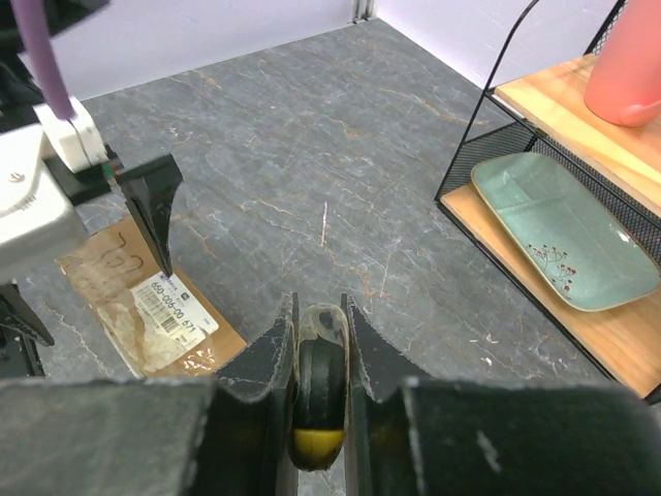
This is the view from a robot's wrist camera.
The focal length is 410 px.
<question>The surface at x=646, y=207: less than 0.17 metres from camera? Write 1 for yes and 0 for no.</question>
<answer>0</answer>
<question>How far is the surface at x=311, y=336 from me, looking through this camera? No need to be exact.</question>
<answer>10 centimetres</answer>
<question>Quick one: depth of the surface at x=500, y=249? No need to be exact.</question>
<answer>46 centimetres</answer>
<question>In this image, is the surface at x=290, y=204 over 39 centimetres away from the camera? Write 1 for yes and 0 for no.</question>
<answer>1</answer>
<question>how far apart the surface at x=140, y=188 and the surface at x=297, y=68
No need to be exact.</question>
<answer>52 centimetres</answer>
